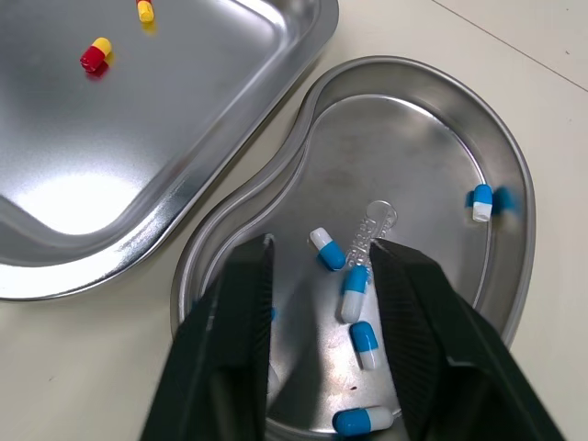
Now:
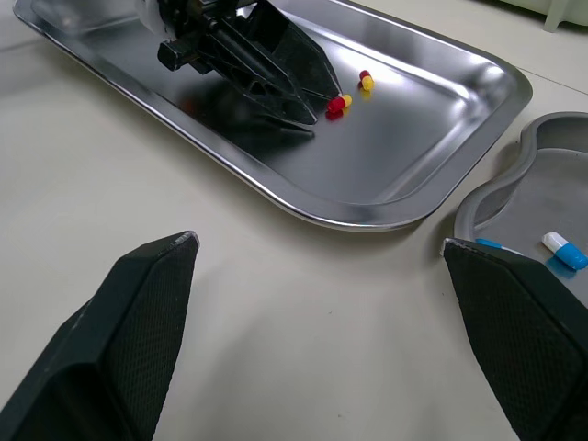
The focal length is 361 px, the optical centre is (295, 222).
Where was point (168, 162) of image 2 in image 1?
out of view
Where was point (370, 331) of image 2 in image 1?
[95, 392]
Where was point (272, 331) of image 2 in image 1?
out of view
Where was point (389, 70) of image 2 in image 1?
out of view
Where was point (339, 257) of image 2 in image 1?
[69, 302]
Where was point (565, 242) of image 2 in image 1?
[329, 240]
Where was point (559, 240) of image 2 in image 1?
[325, 238]
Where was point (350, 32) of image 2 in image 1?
out of view
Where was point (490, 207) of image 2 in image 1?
[245, 214]
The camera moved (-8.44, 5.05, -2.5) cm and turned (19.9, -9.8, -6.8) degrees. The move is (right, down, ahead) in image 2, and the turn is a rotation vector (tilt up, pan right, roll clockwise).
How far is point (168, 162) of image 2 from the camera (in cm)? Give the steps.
Same point in image 1: out of view, so can't triangulate
Depth ≈ 18.3 cm
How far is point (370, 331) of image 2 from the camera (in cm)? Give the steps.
Same point in image 1: (95, 392)
Lens distortion: small
Without the rotation = (95, 392) rotated by (-19.9, 9.8, 6.8) degrees = (103, 527)
Parallax in x = 103 - 370 = -267 px
Pixels from centre = 103 - 295 = -192 px
Depth = (focal length · move right - pixels from centre · move ahead) / parallax = (361 · (-8.44) - (-192) · (-2.5)) / (-267) = (-3046.84 - 480) / (-267) = -3526.84 / (-267) = 13.2 cm
